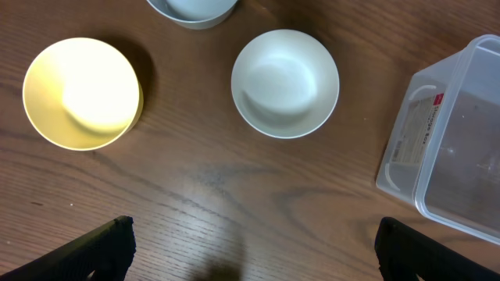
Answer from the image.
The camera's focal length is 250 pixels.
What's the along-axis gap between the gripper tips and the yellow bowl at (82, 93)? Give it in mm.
229 mm.
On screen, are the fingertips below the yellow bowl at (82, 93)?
Yes.
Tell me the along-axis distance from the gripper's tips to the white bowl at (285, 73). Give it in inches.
About 10.0 in, forward only.
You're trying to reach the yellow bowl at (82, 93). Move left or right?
Pretty sure it's left.
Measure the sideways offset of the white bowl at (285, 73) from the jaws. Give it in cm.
4.3 cm to the right, approximately.
